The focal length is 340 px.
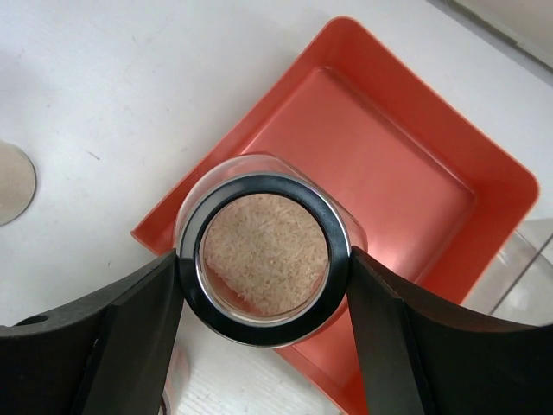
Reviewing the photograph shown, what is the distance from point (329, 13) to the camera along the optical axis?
292 millimetres

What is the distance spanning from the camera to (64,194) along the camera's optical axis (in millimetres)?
251

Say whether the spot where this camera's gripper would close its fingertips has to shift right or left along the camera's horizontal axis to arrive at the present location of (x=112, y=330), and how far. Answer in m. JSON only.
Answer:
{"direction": "left", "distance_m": 0.034}

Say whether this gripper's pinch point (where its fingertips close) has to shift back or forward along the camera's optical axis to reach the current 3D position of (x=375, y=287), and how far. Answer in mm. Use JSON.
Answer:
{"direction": "back", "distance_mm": 45}

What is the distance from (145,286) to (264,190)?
2.24 inches

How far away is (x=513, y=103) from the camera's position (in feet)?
0.993

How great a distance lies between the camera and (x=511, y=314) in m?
0.279

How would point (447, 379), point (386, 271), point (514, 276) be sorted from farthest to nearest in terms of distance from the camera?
point (514, 276), point (386, 271), point (447, 379)

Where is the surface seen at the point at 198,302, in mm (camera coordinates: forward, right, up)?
(131, -31, -35)

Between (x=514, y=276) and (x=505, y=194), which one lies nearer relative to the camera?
(x=505, y=194)

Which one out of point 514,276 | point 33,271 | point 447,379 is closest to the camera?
point 447,379

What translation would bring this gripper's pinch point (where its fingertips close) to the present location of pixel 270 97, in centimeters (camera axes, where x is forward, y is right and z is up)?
(9.1, -0.1, 9.8)

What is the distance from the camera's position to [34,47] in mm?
260

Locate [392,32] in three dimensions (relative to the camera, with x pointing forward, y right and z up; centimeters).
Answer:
(29.7, 10.0, 15.5)

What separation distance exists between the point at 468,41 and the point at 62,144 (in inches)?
13.97

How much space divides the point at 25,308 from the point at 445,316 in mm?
276

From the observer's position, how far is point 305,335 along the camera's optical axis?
0.431 feet

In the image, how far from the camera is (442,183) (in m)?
0.284

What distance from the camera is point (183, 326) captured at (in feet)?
0.819

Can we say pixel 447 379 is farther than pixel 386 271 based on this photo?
No

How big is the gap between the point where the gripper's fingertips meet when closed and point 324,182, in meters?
0.136

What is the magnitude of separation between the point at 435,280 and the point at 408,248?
3.2 centimetres

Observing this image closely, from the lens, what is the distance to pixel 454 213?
281 millimetres

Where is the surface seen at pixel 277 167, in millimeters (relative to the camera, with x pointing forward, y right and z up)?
(144, 0, 18)

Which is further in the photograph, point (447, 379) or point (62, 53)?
point (62, 53)

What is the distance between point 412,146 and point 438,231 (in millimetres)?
73
